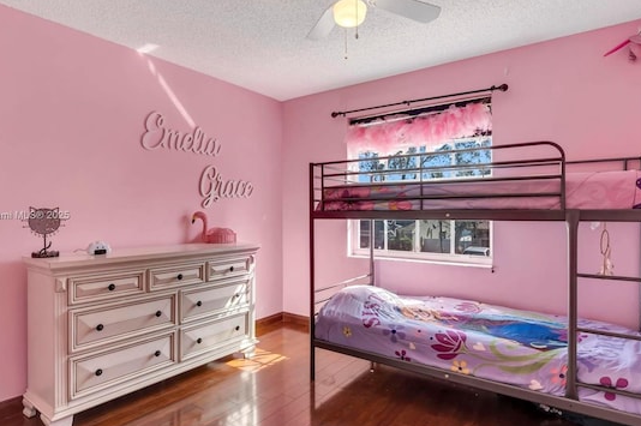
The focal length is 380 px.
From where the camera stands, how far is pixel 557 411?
2.49 m

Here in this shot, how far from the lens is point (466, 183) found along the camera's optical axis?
2372 mm

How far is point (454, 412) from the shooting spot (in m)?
2.55

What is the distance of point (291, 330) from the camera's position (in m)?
4.21

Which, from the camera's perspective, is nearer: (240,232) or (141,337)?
(141,337)

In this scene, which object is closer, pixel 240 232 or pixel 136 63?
pixel 136 63

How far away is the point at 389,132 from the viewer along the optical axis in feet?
12.7

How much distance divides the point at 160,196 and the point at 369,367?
2.33 meters

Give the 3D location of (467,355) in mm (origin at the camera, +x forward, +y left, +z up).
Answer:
(2420, -907, -887)

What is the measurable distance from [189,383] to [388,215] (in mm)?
1986

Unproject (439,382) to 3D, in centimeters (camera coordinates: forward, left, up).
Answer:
(303, -92, -132)

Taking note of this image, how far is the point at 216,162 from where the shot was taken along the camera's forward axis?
382cm

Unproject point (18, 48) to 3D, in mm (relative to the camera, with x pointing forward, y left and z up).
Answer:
(2454, 2016, 1097)

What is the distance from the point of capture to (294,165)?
454cm

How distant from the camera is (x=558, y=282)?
10.1 ft

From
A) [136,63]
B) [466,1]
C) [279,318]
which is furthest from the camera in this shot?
[279,318]

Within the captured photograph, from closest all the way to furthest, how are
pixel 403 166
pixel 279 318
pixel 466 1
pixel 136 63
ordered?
pixel 466 1, pixel 136 63, pixel 403 166, pixel 279 318

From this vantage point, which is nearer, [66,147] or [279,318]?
[66,147]

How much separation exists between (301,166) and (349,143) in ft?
2.19

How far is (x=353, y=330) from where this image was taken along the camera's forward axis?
285 centimetres

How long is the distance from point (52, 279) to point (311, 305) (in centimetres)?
175

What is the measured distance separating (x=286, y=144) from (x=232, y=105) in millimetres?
864

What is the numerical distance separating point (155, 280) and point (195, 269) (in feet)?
1.11
